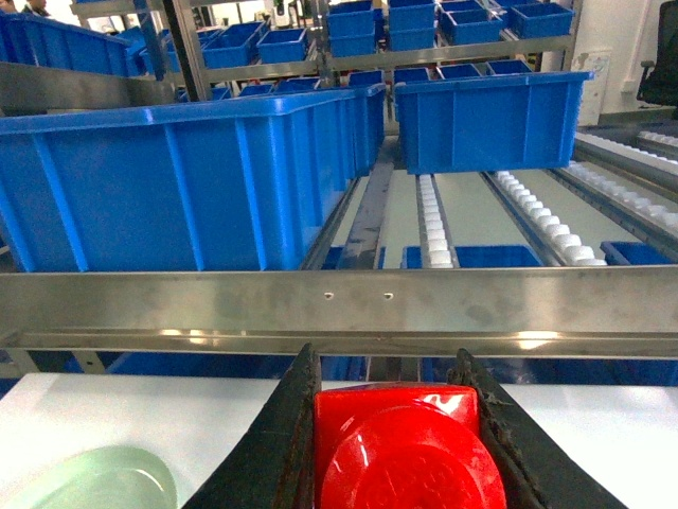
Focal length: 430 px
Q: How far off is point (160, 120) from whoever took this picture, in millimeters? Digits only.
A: 349
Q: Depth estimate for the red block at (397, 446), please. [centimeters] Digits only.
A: 6.7
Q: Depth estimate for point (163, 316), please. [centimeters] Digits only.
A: 43.7
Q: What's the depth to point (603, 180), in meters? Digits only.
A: 0.717
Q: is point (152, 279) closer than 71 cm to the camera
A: Yes.
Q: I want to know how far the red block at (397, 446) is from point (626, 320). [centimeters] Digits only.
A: 39.6
